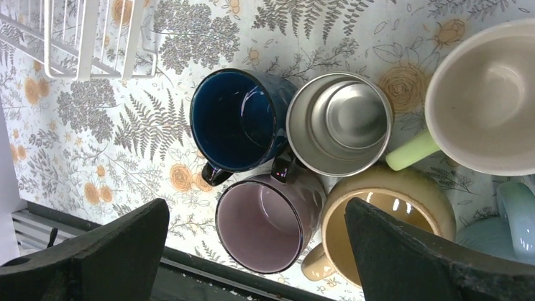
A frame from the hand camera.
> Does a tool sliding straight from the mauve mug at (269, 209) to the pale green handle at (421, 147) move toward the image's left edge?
no
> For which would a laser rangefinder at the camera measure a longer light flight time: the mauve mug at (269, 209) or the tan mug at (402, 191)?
the mauve mug
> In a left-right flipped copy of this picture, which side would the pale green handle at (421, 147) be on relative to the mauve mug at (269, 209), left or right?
left
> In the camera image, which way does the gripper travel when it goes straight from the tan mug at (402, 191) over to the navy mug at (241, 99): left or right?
left
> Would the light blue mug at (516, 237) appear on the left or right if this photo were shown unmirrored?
right
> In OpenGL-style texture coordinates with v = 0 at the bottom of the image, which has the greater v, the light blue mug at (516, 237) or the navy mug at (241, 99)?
the navy mug
